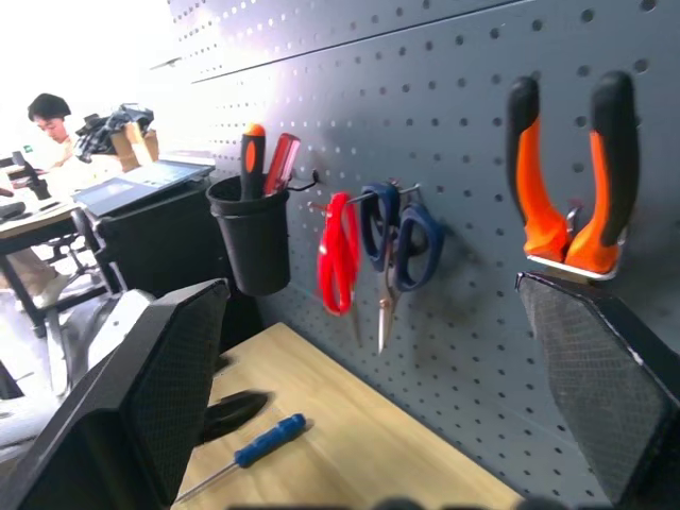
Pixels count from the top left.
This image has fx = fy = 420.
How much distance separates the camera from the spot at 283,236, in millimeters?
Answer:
443mm
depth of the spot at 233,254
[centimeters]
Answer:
43.2cm
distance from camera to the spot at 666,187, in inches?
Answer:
7.7in
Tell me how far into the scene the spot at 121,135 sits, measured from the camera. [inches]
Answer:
61.3in
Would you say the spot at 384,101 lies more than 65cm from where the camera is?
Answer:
no
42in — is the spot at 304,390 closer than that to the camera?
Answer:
yes
